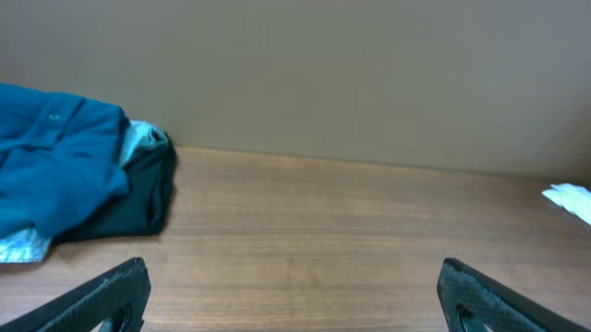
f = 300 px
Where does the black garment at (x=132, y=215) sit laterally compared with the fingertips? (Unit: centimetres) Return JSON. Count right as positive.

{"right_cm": -21.7}

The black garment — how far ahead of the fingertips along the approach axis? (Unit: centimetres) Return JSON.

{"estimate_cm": 25.6}

